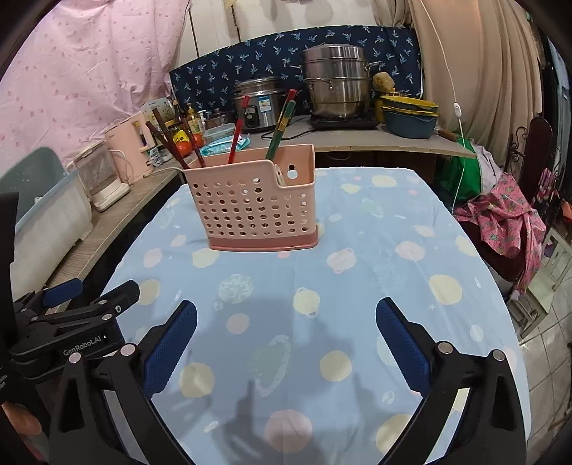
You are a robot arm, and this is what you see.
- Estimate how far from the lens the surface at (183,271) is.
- 334 mm
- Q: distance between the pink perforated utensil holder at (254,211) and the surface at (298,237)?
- 78 mm
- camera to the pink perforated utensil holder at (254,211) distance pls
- 308 mm
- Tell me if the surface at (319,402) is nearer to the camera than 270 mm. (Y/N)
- Y
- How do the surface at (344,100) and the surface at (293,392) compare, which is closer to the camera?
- the surface at (293,392)
